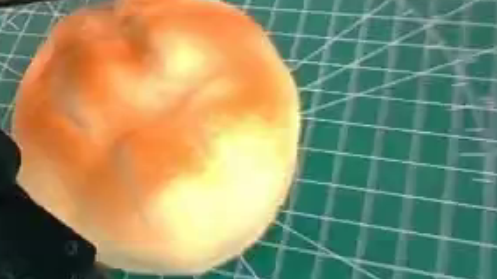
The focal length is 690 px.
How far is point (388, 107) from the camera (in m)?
0.191
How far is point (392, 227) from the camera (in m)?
0.172
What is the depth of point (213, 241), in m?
0.155
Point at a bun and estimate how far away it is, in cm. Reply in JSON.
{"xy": [158, 128], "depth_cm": 15.4}
